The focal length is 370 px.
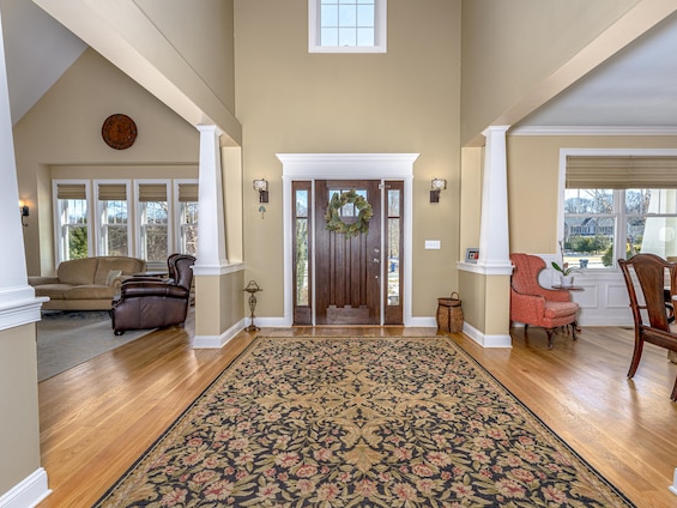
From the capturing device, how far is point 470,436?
2.32m

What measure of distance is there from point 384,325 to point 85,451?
3813mm

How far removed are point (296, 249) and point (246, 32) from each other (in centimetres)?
311

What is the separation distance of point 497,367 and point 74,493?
3.40m

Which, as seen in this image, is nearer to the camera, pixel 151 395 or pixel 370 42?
pixel 151 395

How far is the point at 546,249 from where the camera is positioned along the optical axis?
533 centimetres

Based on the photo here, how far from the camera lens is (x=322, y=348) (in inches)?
169

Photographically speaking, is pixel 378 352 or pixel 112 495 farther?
pixel 378 352

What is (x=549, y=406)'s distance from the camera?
108 inches

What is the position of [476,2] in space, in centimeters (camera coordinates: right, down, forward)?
(170, -308, 448)

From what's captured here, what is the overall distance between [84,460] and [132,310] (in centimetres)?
324

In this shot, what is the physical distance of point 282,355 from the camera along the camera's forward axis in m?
4.03

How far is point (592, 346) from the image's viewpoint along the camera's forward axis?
4325 mm

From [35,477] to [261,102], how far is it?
472cm

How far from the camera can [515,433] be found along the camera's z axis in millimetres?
2366

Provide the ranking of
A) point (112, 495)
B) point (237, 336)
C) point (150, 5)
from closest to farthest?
point (112, 495), point (150, 5), point (237, 336)

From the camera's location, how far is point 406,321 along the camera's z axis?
17.6 ft

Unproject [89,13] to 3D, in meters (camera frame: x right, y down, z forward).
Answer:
(-1.44, -1.39, 2.17)

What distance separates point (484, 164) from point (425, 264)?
158 centimetres

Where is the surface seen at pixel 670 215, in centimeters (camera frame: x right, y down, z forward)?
(502, -59, 543)

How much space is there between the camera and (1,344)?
164 centimetres

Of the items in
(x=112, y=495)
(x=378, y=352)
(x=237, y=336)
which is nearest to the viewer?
(x=112, y=495)

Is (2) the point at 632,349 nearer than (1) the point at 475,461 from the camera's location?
No
